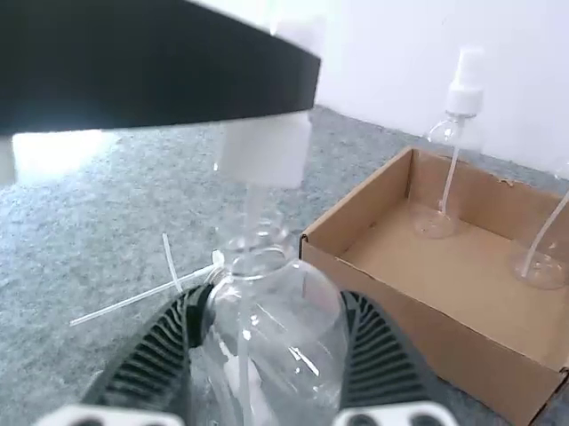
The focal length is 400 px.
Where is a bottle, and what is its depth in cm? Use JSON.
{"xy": [455, 132], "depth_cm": 28.1}
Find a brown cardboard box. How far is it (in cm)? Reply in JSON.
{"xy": [475, 305], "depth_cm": 27.1}
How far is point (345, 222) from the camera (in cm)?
29.1
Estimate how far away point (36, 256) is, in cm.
32.6
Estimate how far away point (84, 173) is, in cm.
41.7
